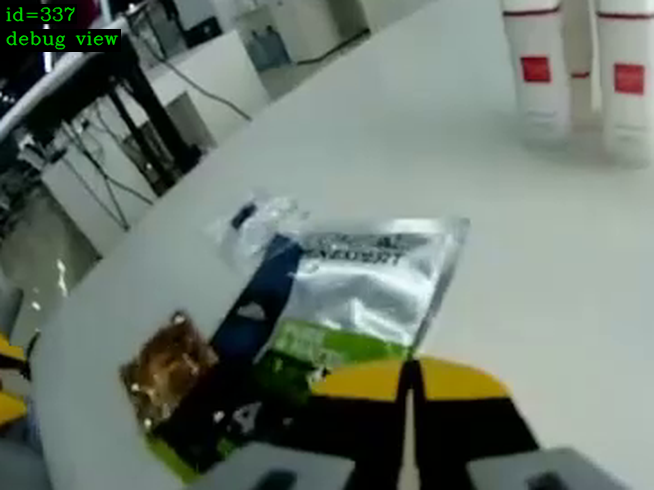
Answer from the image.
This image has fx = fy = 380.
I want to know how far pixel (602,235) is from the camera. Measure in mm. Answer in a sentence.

The distance between the lens and pixel (602,235) is 127 mm.

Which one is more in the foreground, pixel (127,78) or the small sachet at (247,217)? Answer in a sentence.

When pixel (127,78) and the small sachet at (247,217) are compared by distance to the camera, the closer is the small sachet at (247,217).

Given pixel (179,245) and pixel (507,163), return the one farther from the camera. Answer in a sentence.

As for pixel (179,245) and pixel (507,163), the farther away is pixel (179,245).

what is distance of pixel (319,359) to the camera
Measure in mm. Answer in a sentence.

From the viewpoint of this photo, pixel (319,359) is 149 mm away.

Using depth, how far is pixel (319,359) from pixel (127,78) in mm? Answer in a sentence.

The distance of pixel (319,359) from pixel (127,78) is about 594 mm.

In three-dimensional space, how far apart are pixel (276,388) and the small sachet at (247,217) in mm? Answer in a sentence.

Pixel (276,388) and the small sachet at (247,217) sit about 139 mm from each other.

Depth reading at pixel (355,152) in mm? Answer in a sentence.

Seen from the camera, pixel (355,152) lies at a depth of 259 mm.

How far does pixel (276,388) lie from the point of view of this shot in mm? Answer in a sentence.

Pixel (276,388) is at a depth of 147 mm.

